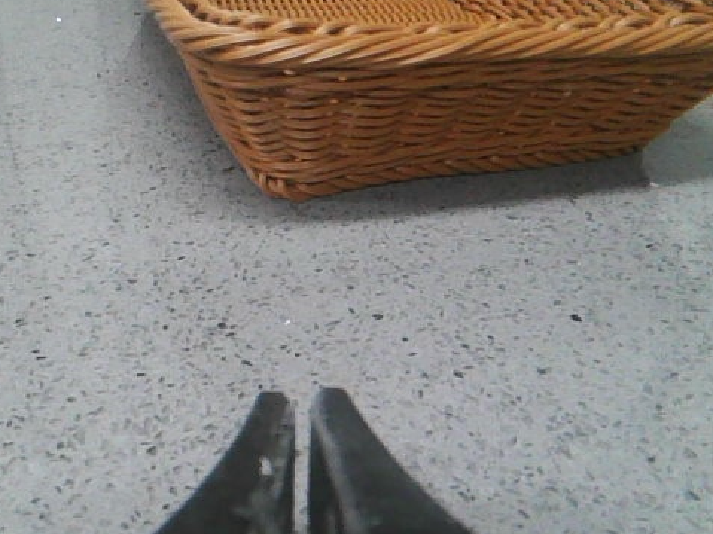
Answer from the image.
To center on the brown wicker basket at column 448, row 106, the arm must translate right.
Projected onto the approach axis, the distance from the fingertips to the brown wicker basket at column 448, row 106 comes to 14.2 cm.
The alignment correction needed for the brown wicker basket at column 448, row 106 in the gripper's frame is 5.0 cm right and 3.8 cm up.
